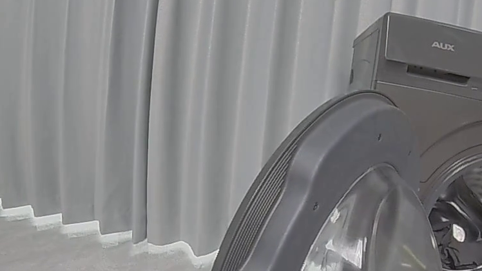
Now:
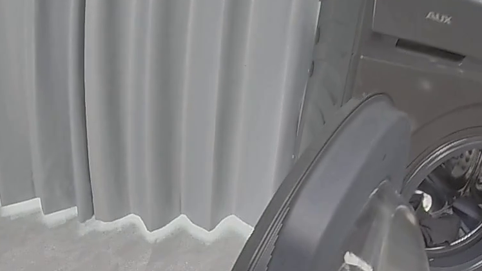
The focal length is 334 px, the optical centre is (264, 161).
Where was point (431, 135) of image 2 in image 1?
[446, 151]
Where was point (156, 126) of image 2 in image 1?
[209, 159]
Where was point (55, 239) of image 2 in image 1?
[108, 257]
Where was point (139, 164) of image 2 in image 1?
[191, 193]
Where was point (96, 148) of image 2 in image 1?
[154, 176]
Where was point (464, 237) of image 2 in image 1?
out of view
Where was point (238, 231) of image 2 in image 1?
hidden
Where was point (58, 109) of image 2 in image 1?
[123, 140]
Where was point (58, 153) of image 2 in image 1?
[119, 180]
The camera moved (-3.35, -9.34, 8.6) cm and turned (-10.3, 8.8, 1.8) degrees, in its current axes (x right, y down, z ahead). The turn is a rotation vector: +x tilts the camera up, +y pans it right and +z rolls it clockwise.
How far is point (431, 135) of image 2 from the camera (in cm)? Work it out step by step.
Same point in image 1: (446, 151)
Lens distortion: too large to triangulate
Depth ≈ 52.8 cm
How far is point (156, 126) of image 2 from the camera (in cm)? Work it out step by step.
Same point in image 1: (209, 159)
Lens distortion: small
With the camera's turn undone = (209, 159) rotated by (10.3, -8.8, -1.8) degrees = (152, 100)
Parallax in y = 100 - 126 = -26 px
Pixels from centre = 100 - 161 = -61 px
Depth = (focal length × move down - pixels from centre × move ahead) / parallax = (334 × (-9.34) - (-61) × 8.6) / (-26) = (-3119.56 - (-524.6)) / (-26) = -2594.96 / (-26) = 99.8 cm
